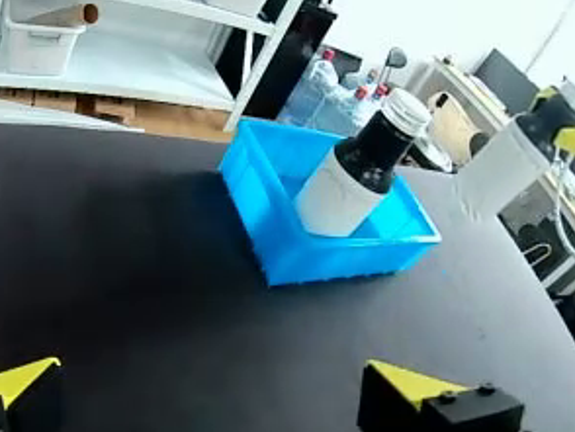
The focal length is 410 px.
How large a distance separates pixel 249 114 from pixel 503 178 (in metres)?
1.783

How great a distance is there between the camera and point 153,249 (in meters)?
0.344

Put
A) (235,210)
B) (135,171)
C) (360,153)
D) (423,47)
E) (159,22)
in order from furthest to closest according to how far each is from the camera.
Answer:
(423,47) → (159,22) → (235,210) → (135,171) → (360,153)

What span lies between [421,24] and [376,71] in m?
0.461

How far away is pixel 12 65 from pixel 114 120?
47.7cm

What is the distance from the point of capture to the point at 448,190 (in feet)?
2.728

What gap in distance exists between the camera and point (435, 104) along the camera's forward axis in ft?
6.798

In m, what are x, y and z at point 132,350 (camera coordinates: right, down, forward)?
(-0.110, 0.099, 0.273)

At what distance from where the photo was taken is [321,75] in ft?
6.741

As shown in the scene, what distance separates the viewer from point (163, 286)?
0.324 m

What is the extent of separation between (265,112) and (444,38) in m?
1.492

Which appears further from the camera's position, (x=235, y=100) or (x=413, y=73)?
(x=413, y=73)

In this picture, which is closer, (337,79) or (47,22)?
(47,22)

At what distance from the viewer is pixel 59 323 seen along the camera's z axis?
0.831 feet

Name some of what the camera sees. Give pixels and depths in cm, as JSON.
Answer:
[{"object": "held bottle", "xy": [503, 167], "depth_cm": 37.5}]

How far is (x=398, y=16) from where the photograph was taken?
2.303 metres

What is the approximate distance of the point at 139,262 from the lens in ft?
1.074

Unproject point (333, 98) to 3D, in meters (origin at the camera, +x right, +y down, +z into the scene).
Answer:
(0.236, -0.566, 1.950)
